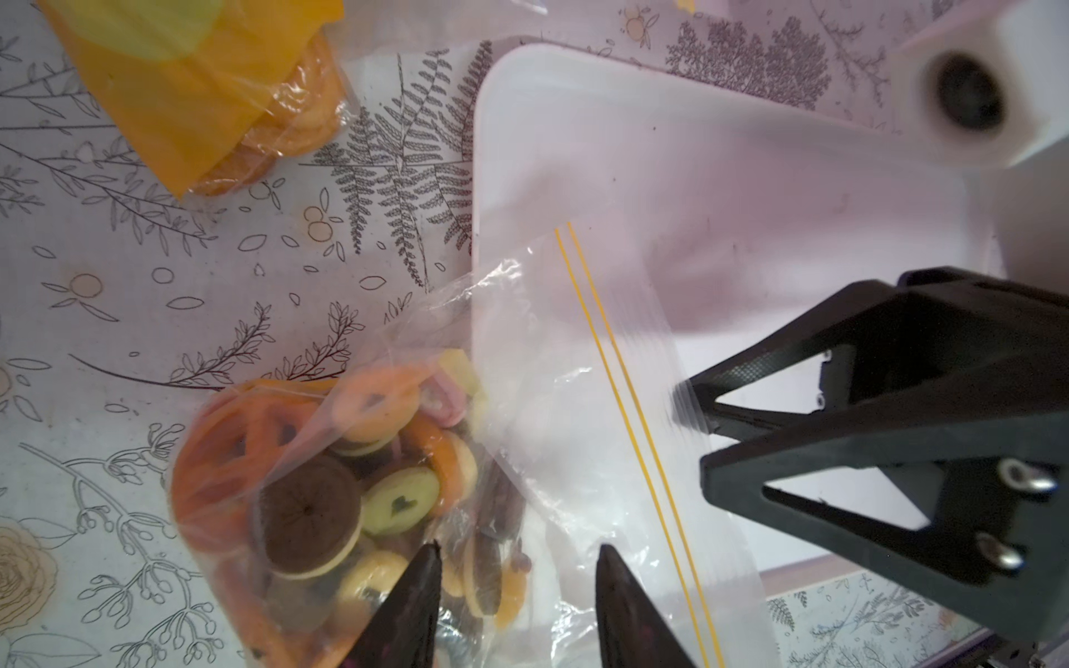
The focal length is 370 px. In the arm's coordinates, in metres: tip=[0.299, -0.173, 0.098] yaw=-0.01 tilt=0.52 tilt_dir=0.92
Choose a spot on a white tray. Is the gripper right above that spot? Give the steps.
White tray: pixel (774, 202)
Spot straight below the gripper: (474, 470)
Gap right in the picture ≈ 0.183 m
Gap up in the picture ≈ 0.122 m
Picture right, in the arm's axes = (cos(yaw), sin(yaw)) = (cos(-0.01), sin(-0.01)) = (1.000, -0.010)
Picture up, in the arm's axes = (-sin(yaw), cos(yaw)) = (0.010, 1.000)
Move = gap right × picture right + gap up × picture up = 0.183 × (1.000, -0.010) + 0.122 × (0.010, 1.000) = (0.184, 0.120) m
Target = tip + move = (0.299, -0.173) + (0.184, 0.120) = (0.483, -0.053) m
Distance to move = √(0.184² + 0.120²) = 0.220 m
Lined up (within 0.02 m)? 0.220 ≥ 0.02, so no
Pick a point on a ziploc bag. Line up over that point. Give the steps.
Ziploc bag: pixel (217, 84)
Spot straight below the gripper: (474, 470)
Gap right in the picture ≈ -0.078 m
Gap up in the picture ≈ 0.123 m
Picture right, in the arm's axes = (cos(yaw), sin(yaw)) = (cos(-0.01), sin(-0.01)) = (1.000, -0.010)
Picture up, in the arm's axes = (-sin(yaw), cos(yaw)) = (0.010, 1.000)
Move = gap right × picture right + gap up × picture up = -0.078 × (1.000, -0.010) + 0.123 × (0.010, 1.000) = (-0.077, 0.124) m
Target = tip + move = (0.299, -0.173) + (-0.077, 0.124) = (0.222, -0.049) m
Distance to move = √((-0.077)² + 0.124²) = 0.146 m
Lined up before moving (within 0.02 m)? 0.146 ≥ 0.02, so no
